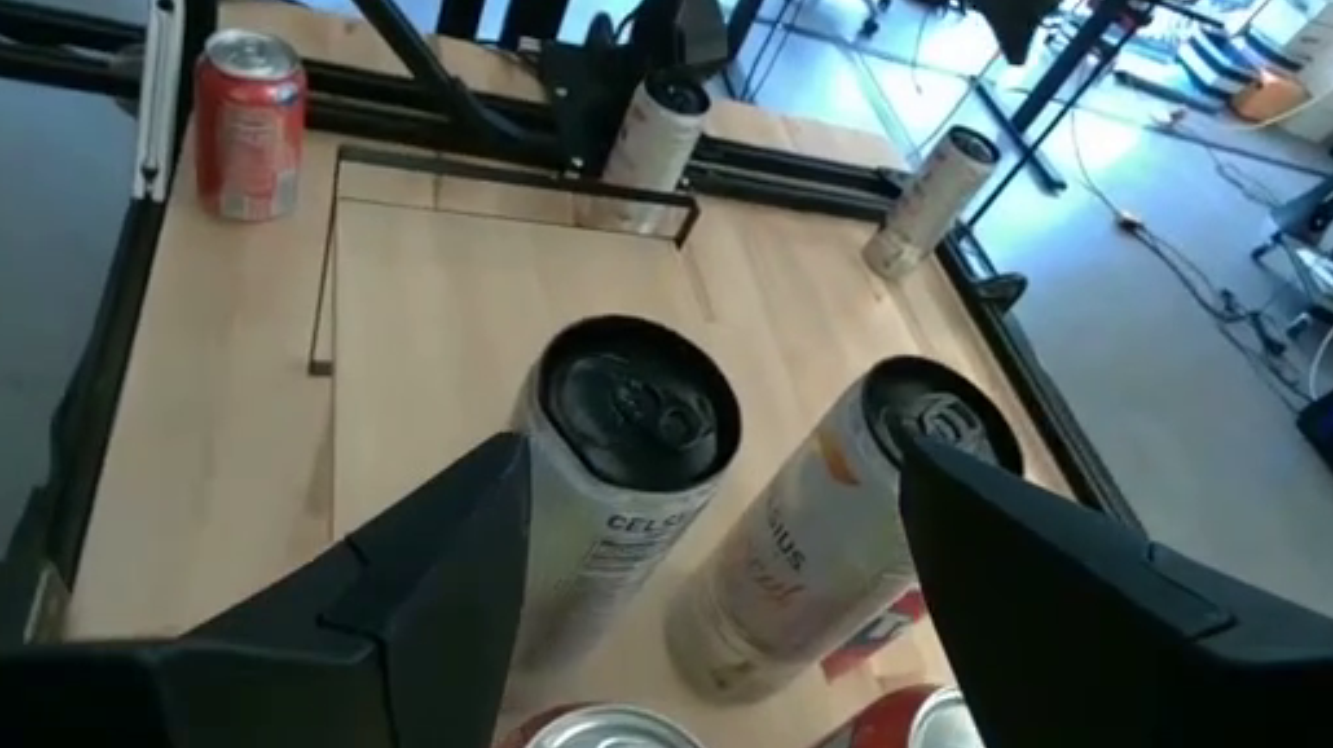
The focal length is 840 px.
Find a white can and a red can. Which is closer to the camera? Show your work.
White can: at (958, 166), depth: about 76.1 cm
Red can: at (249, 76), depth: about 51.9 cm
Comparison: 51.9 < 76.1
Closer: red can
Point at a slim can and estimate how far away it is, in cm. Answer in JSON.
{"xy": [630, 423], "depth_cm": 20.5}
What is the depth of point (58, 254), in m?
1.513
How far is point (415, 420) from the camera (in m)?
0.367
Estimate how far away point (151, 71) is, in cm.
57.4
